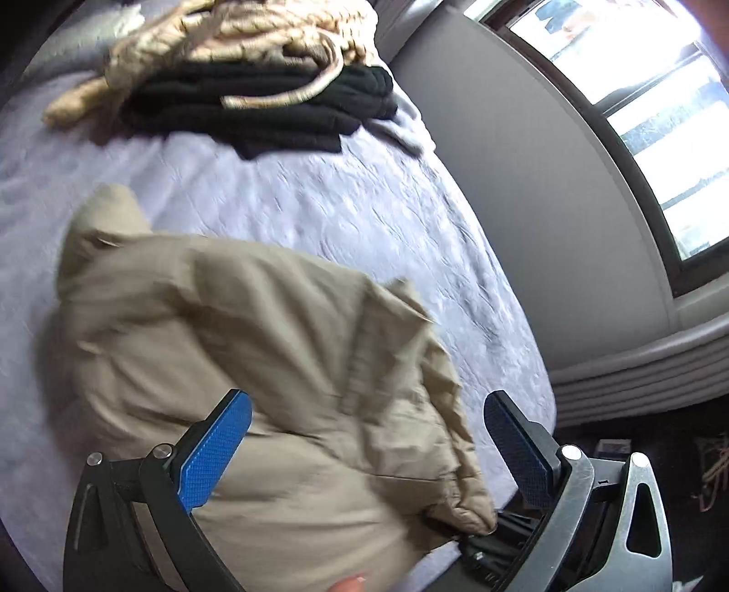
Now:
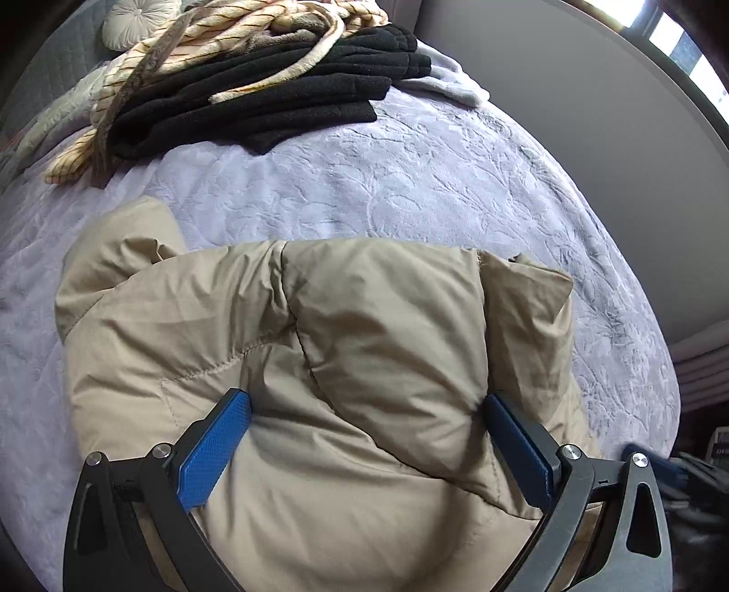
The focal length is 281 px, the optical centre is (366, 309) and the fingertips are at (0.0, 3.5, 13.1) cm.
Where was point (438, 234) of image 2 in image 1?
[368, 252]
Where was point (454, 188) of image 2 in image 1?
[385, 221]
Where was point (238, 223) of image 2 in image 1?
[228, 216]
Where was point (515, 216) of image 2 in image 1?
[426, 248]
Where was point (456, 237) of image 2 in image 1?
[380, 256]
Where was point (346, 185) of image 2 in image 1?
[310, 204]
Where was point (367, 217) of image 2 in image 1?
[321, 232]
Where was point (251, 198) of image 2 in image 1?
[240, 198]
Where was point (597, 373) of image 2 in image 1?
[472, 366]
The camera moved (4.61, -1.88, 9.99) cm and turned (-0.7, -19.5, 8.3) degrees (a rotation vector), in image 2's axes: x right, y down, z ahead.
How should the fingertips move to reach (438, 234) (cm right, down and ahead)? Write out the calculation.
Match in image 1: (368, 252)
Lens distortion: too large to triangulate
Depth ≈ 23.9 cm
Right of the camera ≈ 6.5 cm
Down from the camera ≈ -6.8 cm
From the fingertips = (right, down, depth) - fingertips = (6.5, -6.8, 23.9) - (0.0, 3.5, 13.1) = (6.5, -10.3, 10.8) cm
If I closed now, would that point be between the fingertips? no
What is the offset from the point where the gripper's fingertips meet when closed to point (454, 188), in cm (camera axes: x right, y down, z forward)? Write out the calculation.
Match in image 1: (385, 221)
Lens distortion: too large to triangulate
Depth ≈ 26.5 cm
Right of the camera ≈ 9.3 cm
Down from the camera ≈ -12.8 cm
From the fingertips = (right, down, depth) - fingertips = (9.3, -12.8, 26.5) - (0.0, 3.5, 13.1) = (9.3, -16.3, 13.4) cm
If I closed now, would that point be between the fingertips? no
